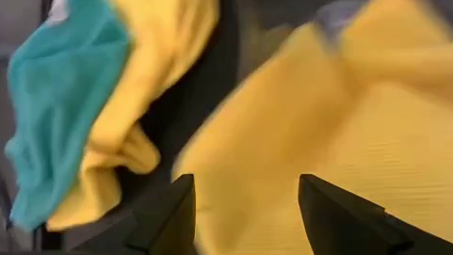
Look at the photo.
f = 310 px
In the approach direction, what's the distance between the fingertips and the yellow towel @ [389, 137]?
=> 0.06 metres.
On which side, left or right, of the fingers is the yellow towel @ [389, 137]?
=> Right.
